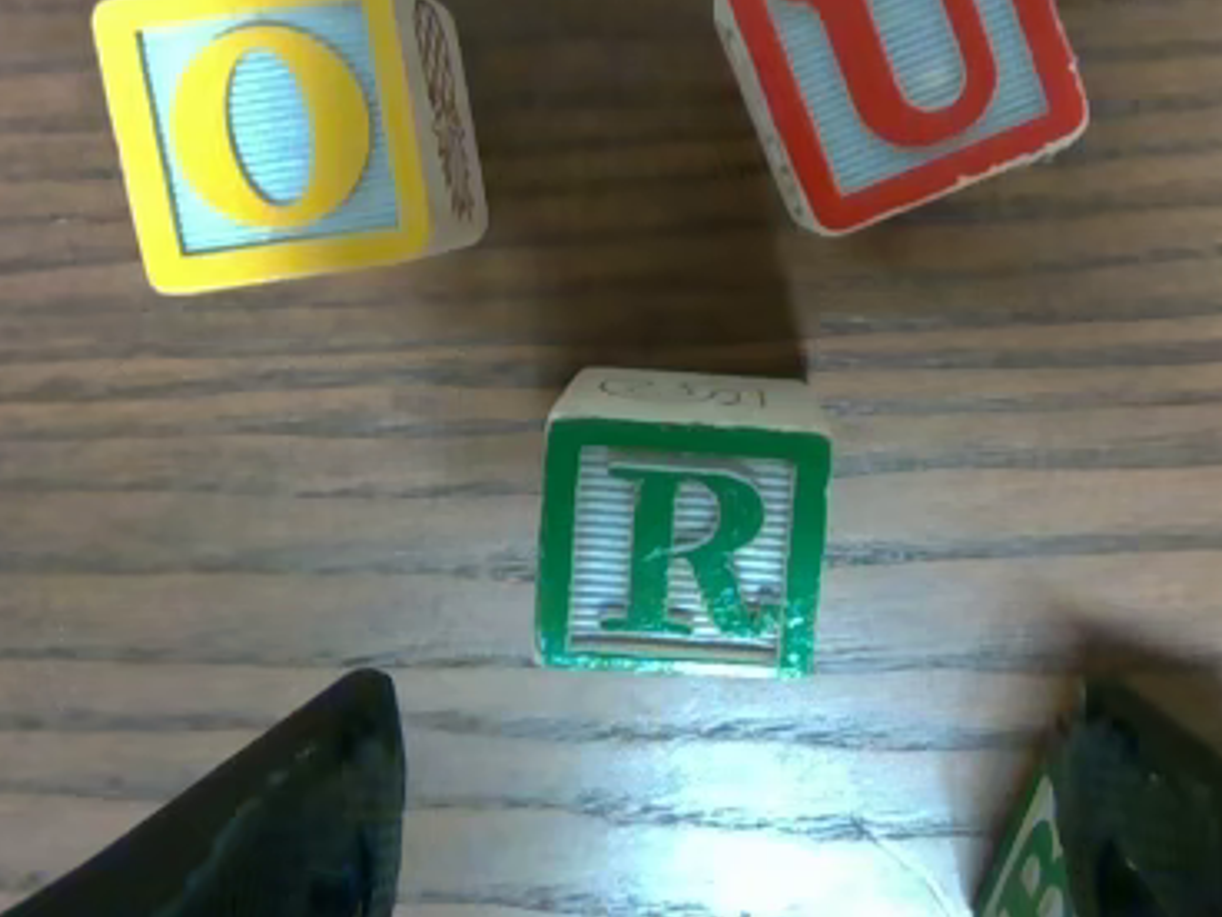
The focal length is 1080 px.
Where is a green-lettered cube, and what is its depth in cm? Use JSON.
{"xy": [689, 456], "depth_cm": 11.1}
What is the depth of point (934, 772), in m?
0.15
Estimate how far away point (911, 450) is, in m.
0.14
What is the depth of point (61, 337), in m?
0.14
